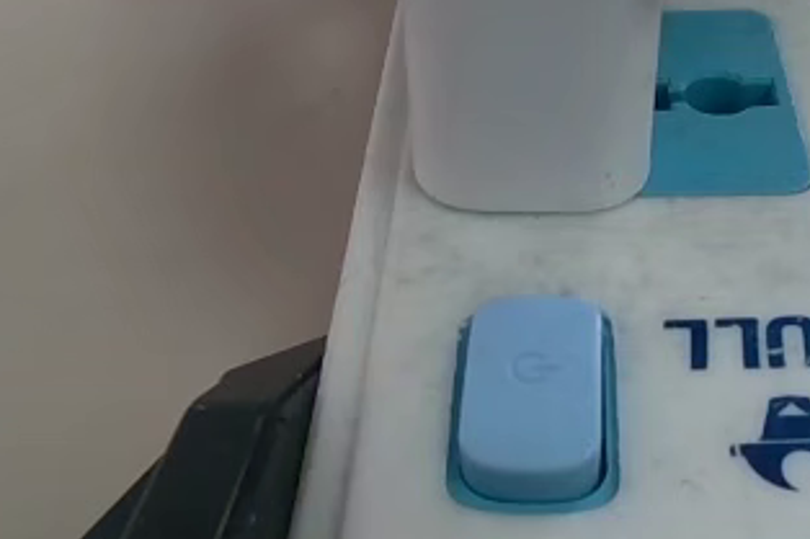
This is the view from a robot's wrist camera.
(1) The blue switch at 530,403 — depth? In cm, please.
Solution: 8.1 centimeters
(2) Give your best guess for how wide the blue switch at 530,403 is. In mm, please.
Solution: 12 millimeters
